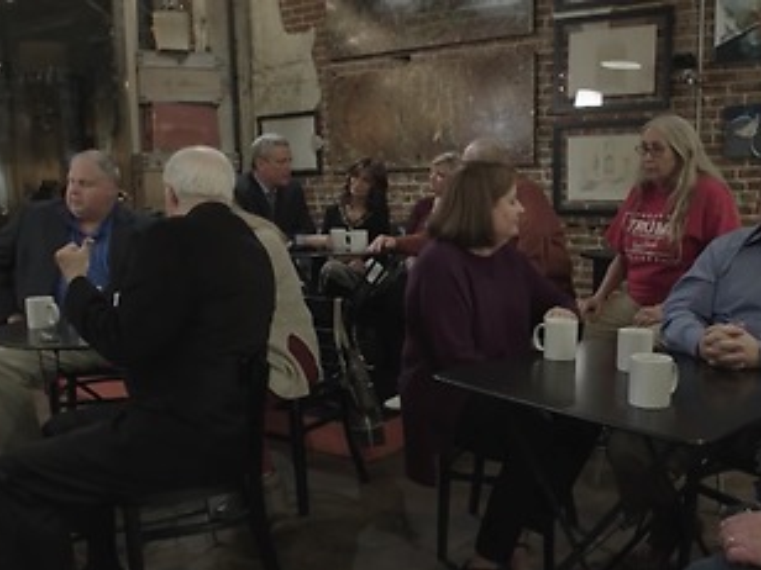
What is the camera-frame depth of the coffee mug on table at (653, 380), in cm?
178.7
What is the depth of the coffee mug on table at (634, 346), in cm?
210.5
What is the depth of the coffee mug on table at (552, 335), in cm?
225.8
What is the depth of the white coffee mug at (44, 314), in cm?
295.1
